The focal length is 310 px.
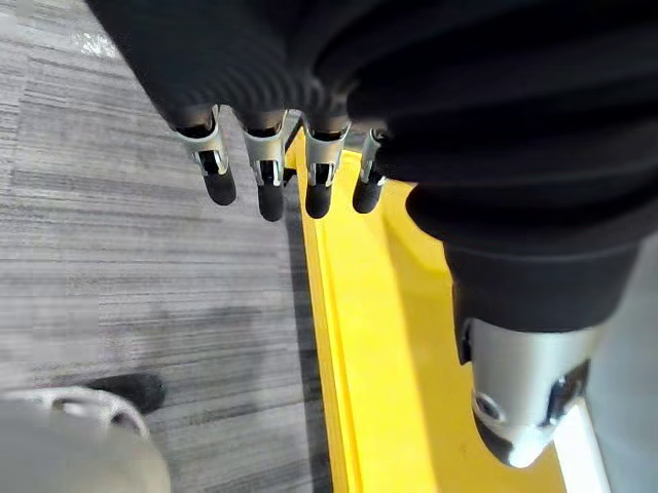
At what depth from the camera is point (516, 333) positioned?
64 millimetres

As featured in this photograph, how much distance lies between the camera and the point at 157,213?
60.1cm

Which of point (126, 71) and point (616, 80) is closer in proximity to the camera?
point (616, 80)

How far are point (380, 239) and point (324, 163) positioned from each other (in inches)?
16.70

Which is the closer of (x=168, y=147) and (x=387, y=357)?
(x=387, y=357)

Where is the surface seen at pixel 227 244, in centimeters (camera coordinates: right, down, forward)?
(-22.5, -2.7, 64.2)

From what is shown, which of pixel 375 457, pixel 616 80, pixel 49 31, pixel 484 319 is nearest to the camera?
pixel 616 80

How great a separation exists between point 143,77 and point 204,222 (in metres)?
0.613

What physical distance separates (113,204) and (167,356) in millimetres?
295

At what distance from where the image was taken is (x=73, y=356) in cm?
48.2

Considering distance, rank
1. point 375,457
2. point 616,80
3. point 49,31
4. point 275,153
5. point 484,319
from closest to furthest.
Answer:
point 616,80
point 484,319
point 275,153
point 375,457
point 49,31

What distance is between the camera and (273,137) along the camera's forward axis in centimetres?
13.7

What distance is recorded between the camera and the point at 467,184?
0.182 ft

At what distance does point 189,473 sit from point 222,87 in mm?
614

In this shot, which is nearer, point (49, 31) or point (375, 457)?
point (375, 457)

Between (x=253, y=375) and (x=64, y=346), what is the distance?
29.8 cm

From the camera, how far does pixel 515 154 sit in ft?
0.149

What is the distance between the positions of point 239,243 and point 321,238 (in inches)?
9.17

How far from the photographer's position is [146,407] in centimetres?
50.3

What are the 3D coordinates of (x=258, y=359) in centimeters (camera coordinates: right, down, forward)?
(-15.0, 19.7, 60.1)

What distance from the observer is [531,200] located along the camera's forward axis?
0.051 meters

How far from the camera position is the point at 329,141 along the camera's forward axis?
0.393ft

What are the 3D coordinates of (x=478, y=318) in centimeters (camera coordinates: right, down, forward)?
(3.2, 1.4, 7.0)
